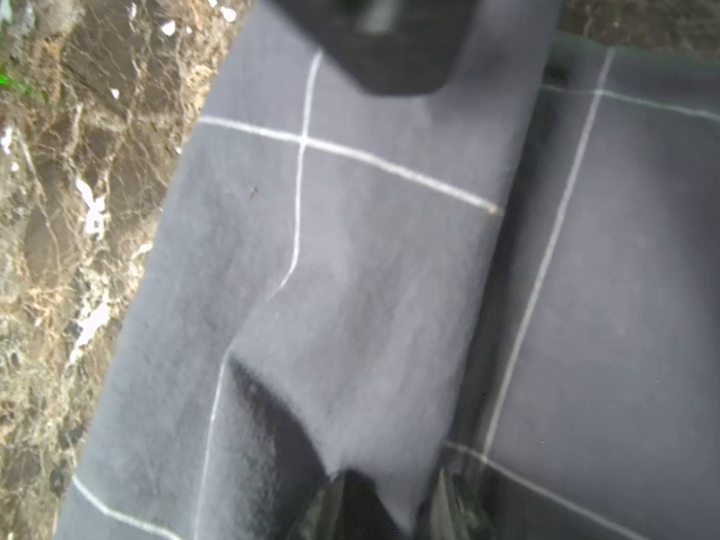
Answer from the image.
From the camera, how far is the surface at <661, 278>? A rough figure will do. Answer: about 0.09 m
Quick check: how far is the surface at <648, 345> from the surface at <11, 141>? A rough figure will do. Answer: about 0.29 m
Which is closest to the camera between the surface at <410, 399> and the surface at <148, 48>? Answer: the surface at <410, 399>
